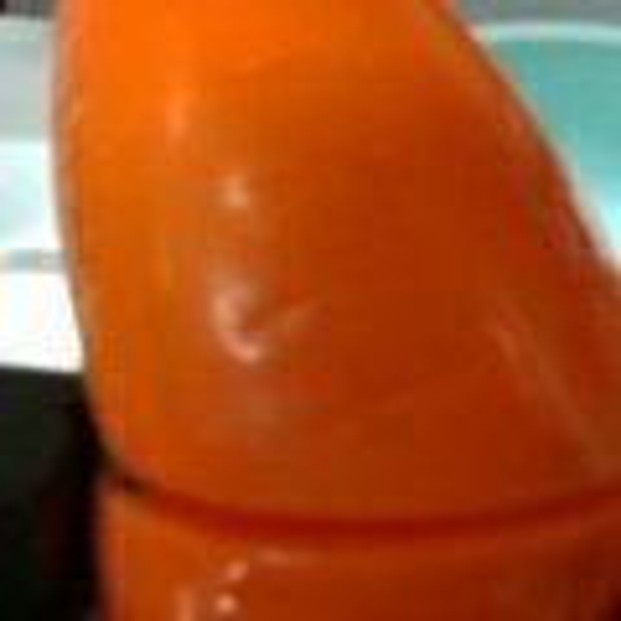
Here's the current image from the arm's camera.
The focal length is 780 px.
Input: Estimate depth: the spot at pixel (38, 338). In mm, please.
Output: It's roughly 170mm from the lens.
Input: Is the spot at pixel (23, 266) out past 200mm from the camera?
Output: No
Input: Judging from the image, how far is the spot at pixel (28, 116) from the spot at pixel (7, 307)? In mm, please.
Output: Approximately 40mm.
Input: What's the z-distance of the spot at pixel (59, 318) from the camera? In mm, please.
Output: Close to 168mm.
Input: Range to the spot at pixel (28, 116)? In mm, please.
Output: Approximately 155mm.
